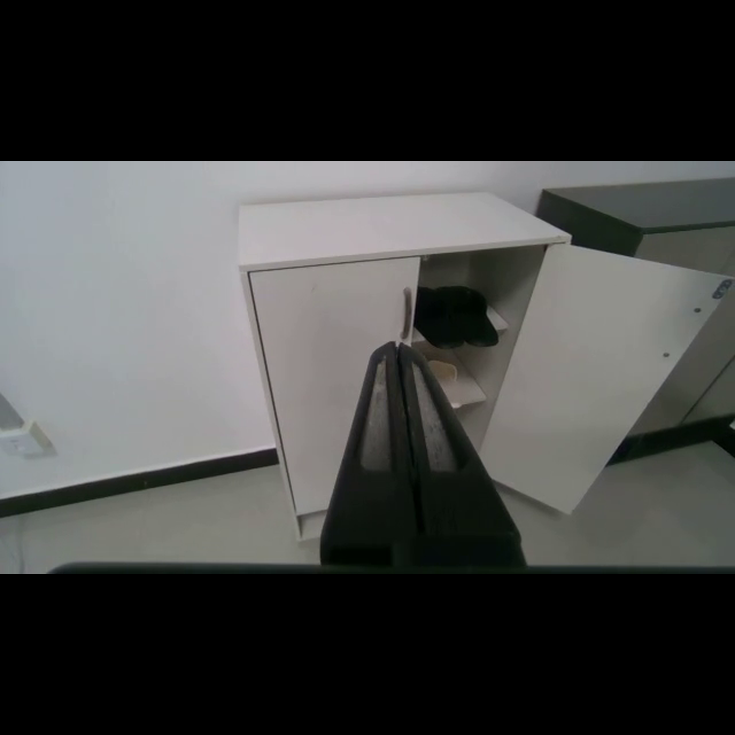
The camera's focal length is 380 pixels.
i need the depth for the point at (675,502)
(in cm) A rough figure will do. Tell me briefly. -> 124 cm from the camera.
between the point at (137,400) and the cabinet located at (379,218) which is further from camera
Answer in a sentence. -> The more distant is the point at (137,400).
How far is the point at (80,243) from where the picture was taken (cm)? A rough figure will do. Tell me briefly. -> Around 72 cm.
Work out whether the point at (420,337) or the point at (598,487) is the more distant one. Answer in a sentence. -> The point at (598,487), it's more distant.
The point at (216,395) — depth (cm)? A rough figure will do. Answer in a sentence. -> It's 102 cm away.
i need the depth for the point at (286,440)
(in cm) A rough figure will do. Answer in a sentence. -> The depth is 74 cm.
